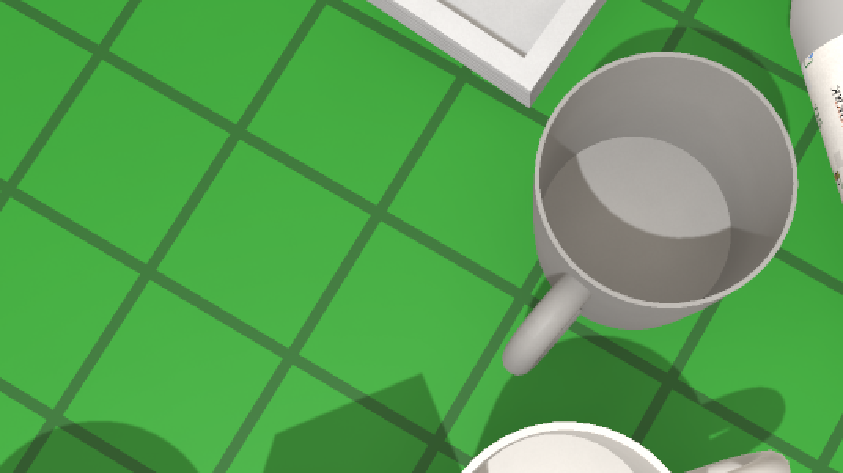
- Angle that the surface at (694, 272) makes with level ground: 0 degrees
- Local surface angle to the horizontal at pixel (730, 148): 88 degrees
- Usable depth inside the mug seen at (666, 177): 66 millimeters
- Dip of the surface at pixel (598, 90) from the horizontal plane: 89 degrees
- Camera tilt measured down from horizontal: 77 degrees
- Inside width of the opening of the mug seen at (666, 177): 69 millimeters
